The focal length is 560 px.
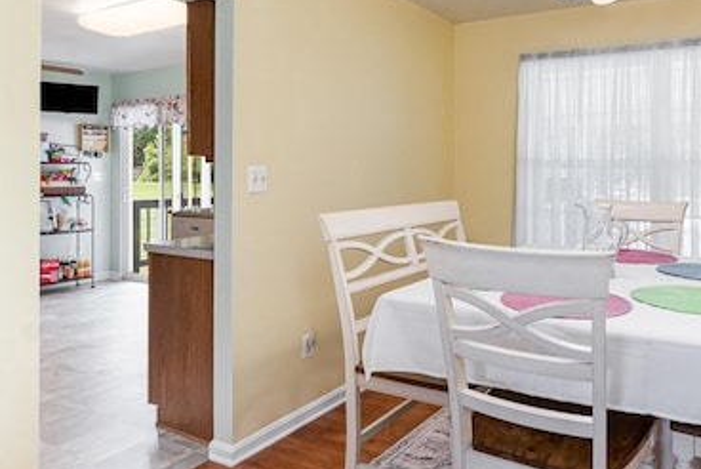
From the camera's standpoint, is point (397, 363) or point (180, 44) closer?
point (397, 363)

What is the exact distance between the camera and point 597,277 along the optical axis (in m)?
1.07

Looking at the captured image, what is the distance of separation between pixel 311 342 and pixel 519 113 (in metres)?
1.98

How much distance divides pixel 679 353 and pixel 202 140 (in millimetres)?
2161

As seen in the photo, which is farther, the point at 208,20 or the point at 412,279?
the point at 412,279

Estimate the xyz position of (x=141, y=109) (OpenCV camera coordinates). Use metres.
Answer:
(-2.21, -1.38, 6.49)

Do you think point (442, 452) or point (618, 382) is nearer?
point (618, 382)

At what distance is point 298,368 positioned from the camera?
2.83 metres

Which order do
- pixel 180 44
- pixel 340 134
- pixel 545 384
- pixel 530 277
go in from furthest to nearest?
pixel 180 44 > pixel 340 134 > pixel 545 384 > pixel 530 277

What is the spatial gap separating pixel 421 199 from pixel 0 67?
2.39 meters

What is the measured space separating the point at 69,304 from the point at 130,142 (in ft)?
6.82

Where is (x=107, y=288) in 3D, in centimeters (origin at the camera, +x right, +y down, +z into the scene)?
(-247, 54, 648)

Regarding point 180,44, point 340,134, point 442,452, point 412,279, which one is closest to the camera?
point 442,452

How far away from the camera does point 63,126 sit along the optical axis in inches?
259

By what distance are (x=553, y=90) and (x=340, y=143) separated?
149cm

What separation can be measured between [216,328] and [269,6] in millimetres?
1424

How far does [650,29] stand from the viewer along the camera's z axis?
10.0 feet

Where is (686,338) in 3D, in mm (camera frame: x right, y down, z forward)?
(783, 244, 1223)

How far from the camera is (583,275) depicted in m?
1.09

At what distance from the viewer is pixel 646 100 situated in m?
3.05

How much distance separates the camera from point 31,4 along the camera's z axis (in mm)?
1815

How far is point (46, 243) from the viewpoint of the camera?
21.2 ft

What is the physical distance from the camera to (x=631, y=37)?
10.3ft
